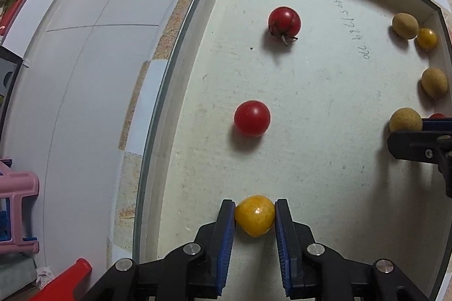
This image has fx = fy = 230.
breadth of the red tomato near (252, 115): 20 mm
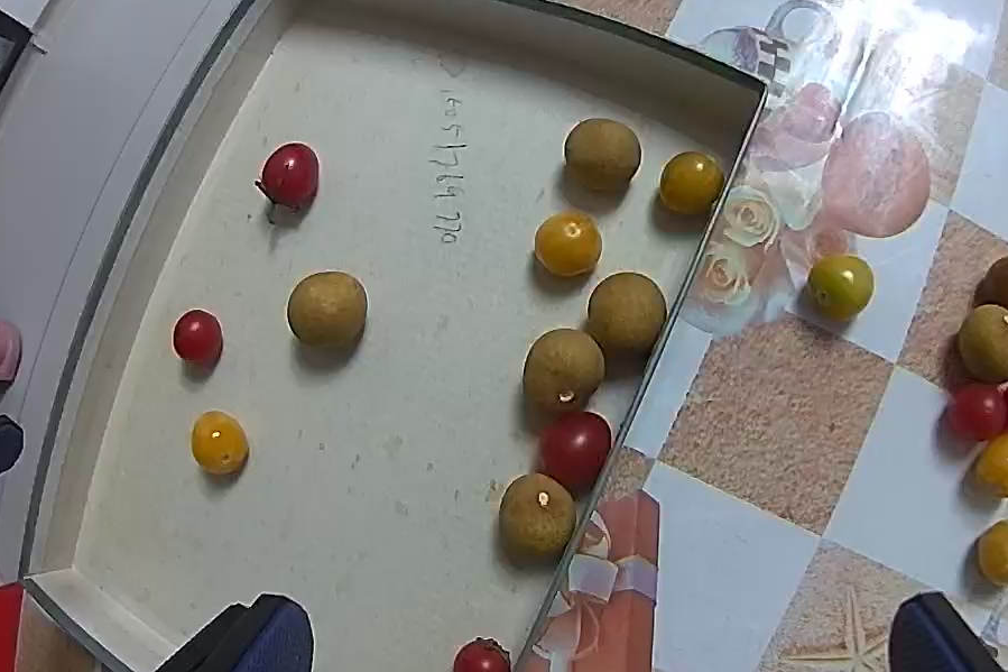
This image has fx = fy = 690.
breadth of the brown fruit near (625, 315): 25 mm
